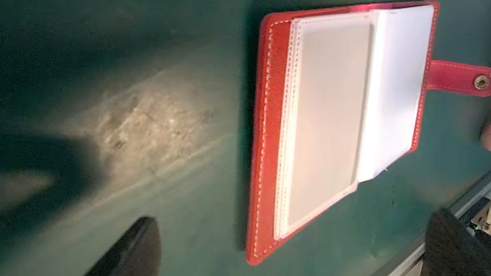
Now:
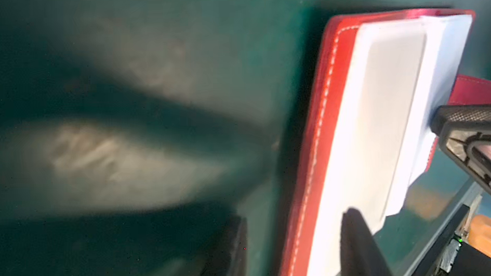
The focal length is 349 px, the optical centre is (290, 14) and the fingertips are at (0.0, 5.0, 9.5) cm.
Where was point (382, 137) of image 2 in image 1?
[335, 115]
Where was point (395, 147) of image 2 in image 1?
[354, 125]
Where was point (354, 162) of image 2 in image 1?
[307, 137]
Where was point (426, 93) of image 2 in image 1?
[384, 76]
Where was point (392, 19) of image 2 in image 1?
[334, 13]
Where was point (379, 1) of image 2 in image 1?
out of view
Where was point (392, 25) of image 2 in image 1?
[331, 18]
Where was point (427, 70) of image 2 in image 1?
[381, 55]
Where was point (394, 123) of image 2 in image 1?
[347, 103]
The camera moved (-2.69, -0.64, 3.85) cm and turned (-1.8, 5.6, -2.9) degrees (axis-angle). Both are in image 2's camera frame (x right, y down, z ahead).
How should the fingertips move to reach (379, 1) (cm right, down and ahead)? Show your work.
In image 1: out of view, so can't triangulate
Depth ≈ 12.7 cm
Right of the camera = (x - centre x) · depth / focal length = (379 - 290) · 12.7 / 349 = 3.2 cm
Down from the camera = (y - centre y) · depth / focal length = (1 - 14) · 12.7 / 349 = -0.5 cm
Offset = (right, down, depth) - fingertips = (3.2, -0.5, 12.7) - (0.0, 5.0, 9.5) = (3.2, -5.5, 3.2) cm
If I closed now, would that point be between the fingertips? no
